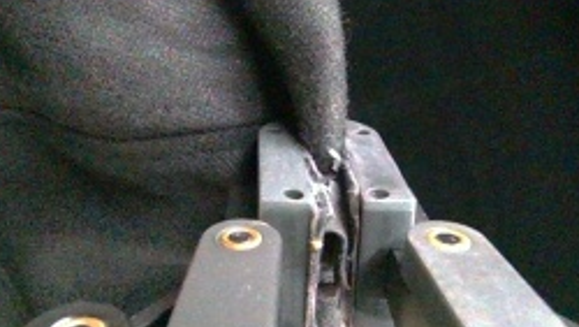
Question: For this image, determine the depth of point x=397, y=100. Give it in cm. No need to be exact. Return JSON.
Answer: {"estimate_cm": 115}

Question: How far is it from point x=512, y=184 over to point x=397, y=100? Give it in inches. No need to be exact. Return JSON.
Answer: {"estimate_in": 12}

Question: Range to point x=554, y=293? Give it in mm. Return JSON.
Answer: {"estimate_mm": 1115}

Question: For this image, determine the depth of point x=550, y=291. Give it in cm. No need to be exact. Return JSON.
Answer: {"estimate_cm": 112}

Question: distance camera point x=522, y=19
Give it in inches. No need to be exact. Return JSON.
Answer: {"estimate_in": 39}

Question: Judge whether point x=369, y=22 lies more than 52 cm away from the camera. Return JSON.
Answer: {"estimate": true}

